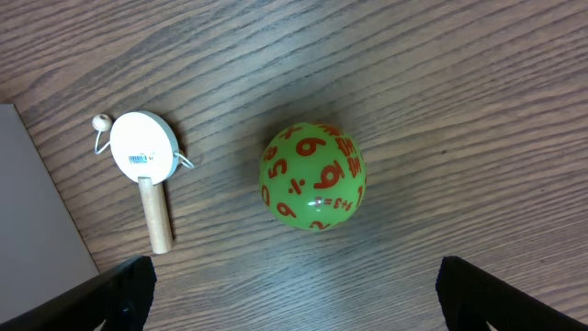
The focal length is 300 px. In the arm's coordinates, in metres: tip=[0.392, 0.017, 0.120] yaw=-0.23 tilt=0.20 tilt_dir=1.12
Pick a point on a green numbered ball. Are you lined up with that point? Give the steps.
Green numbered ball: at (313, 165)
Spot straight below the gripper: (286, 202)
Gap right in the picture ≈ 0.014 m
Gap up in the picture ≈ 0.020 m
Picture right, in the arm's axes = (cos(yaw), sin(yaw)) = (cos(-0.23), sin(-0.23)) = (0.974, -0.228)
Picture up, in the arm's axes = (-sin(yaw), cos(yaw)) = (0.228, 0.974)
Move = gap right · picture right + gap up · picture up = 0.014 · (0.974, -0.228) + 0.020 · (0.228, 0.974) = (0.018, 0.016) m
New position = tip + move = (0.392, 0.017) + (0.018, 0.016) = (0.410, 0.033) m
Length of the move = √(0.018² + 0.016²) = 0.024 m
Lined up (within 0.02 m)? 0.024 ≥ 0.02, so no
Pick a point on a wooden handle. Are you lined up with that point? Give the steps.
Wooden handle: at (152, 191)
Spot straight below the gripper: (286, 202)
Gap right in the picture ≈ -0.092 m
Gap up in the picture ≈ -0.011 m, ignoring height (the point only appears above the landing spot because of the viewpoint)
Picture right, in the arm's axes = (cos(yaw), sin(yaw)) = (cos(-0.23), sin(-0.23)) = (0.974, -0.228)
Picture up, in the arm's axes = (-sin(yaw), cos(yaw)) = (0.228, 0.974)
Move = gap right · picture right + gap up · picture up = -0.092 · (0.974, -0.228) + (-0.011) · (0.228, 0.974) = (-0.092, 0.010) m
New position = tip + move = (0.392, 0.017) + (-0.092, 0.010) = (0.300, 0.027) m
Length of the move = √((-0.092)² + 0.010²) = 0.093 m
Lined up (within 0.02 m)? 0.093 ≥ 0.02, so no
